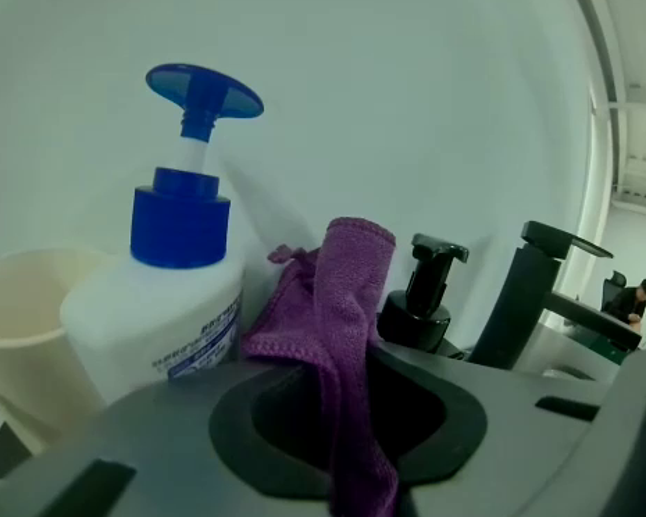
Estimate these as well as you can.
Q: Does the point at column 348, row 173 lie beyond 2 in of the camera? Return a boolean.
A: True
Q: Does the point at column 242, row 384 lie beyond 1.3 in of the camera? Return a boolean.
A: True
Q: Does the point at column 368, row 289 lie beyond 7.6 in of the camera? Return a boolean.
A: False
Q: Does the point at column 382, row 152 lie beyond 7 in of the camera? Return a boolean.
A: False
Q: Does the point at column 310, row 143 lie beyond 7 in of the camera? Return a boolean.
A: False
Q: Does the point at column 257, row 166 lie beyond 9 in of the camera? Return a boolean.
A: False
Q: Can you tell how far the point at column 221, row 57 is from the camera (inches)?
A: 3.0 in
Q: Distance from the point at column 382, row 152 to the point at column 348, row 173 (inches)?
A: 1.1 in
